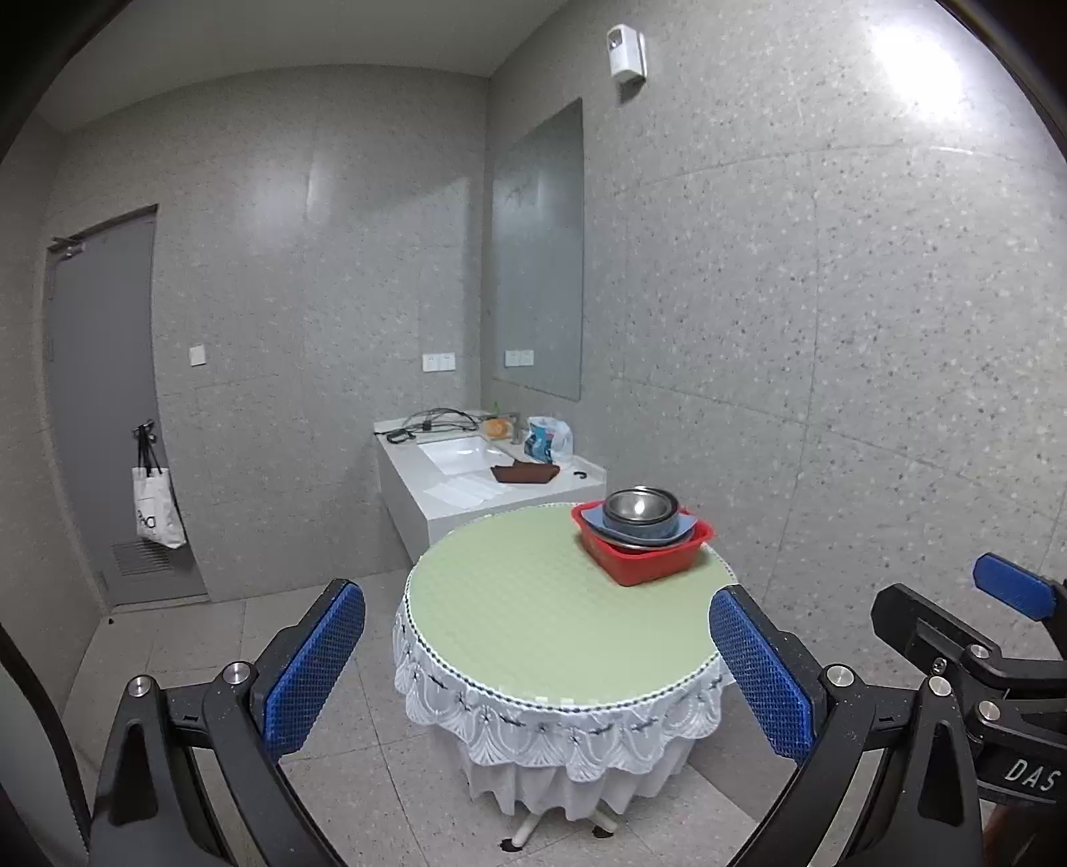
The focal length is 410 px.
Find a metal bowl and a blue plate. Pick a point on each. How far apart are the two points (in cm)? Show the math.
Metal bowl: at (646, 513), depth ~ 74.5 cm
Blue plate: at (594, 516), depth ~ 77.1 cm
Gap in the image plane ~ 9.6 cm
Depth gap = 77.1 - 74.5 = 2.6 cm
Straight-line distance = sqrt(gap in the image plane**2 + depth gap**2) = sqrt(9.6**2 + 2.6**2) = 9.9 cm
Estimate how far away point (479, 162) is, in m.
1.791
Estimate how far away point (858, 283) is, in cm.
54.0
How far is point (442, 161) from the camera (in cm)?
169.8
